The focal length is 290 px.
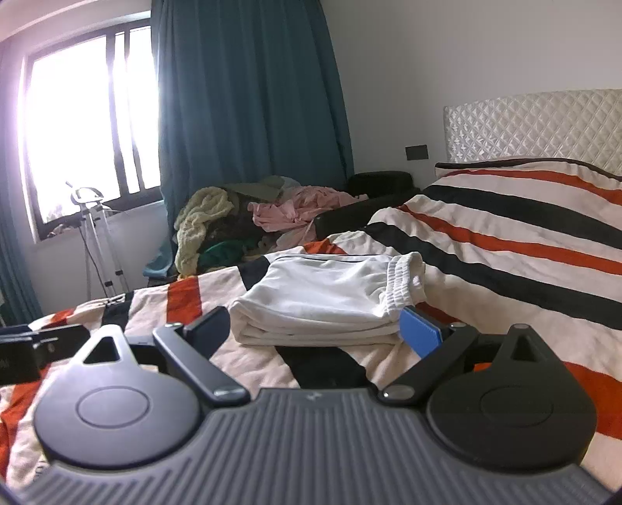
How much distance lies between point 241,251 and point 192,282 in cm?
68.6

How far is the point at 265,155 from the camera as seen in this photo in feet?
6.05

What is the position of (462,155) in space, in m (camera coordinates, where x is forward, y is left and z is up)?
(1.162, -0.654, 0.405)

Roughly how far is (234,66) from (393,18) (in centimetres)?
107.7

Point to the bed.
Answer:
[506, 249]

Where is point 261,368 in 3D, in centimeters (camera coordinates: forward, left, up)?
(38.9, 8.2, -18.1)

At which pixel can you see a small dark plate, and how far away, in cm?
[416, 152], 154.0 cm

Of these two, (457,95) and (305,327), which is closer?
(305,327)

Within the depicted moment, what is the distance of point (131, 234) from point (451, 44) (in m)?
2.15

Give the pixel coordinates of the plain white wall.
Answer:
(447, 58)

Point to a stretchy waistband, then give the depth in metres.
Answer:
(331, 294), 0.499 metres

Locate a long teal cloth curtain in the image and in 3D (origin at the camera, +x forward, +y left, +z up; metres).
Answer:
(248, 98), at (1.728, 0.462, 0.976)

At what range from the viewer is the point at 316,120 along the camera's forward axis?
1.94 meters

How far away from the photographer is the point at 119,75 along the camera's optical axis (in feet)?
4.86

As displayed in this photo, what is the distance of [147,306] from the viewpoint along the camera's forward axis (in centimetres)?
62.9

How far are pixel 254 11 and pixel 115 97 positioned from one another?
3.931 feet

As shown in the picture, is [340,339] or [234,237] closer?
[340,339]

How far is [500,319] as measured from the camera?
381mm

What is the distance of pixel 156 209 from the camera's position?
1662 millimetres

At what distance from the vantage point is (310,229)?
1383 millimetres

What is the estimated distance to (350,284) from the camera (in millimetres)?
495

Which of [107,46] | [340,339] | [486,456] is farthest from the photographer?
[107,46]
